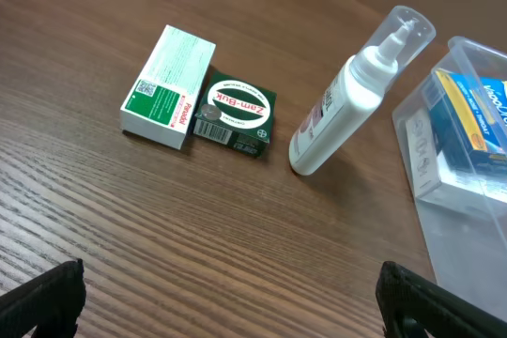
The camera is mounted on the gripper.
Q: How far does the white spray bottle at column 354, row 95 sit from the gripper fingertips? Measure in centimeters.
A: That's about 15.6 cm.
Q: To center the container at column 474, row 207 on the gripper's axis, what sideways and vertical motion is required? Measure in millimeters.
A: Move 189 mm right and 57 mm down.
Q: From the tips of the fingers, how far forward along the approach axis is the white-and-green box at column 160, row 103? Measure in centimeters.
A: 16.3 cm.
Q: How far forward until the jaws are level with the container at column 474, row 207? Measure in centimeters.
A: It's 12.7 cm.
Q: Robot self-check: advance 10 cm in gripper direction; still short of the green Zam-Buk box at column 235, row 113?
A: Yep
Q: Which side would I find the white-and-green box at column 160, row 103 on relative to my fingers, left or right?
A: I'd say left.
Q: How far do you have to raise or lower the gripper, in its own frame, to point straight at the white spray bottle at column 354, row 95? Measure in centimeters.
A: It's 2.8 cm up.
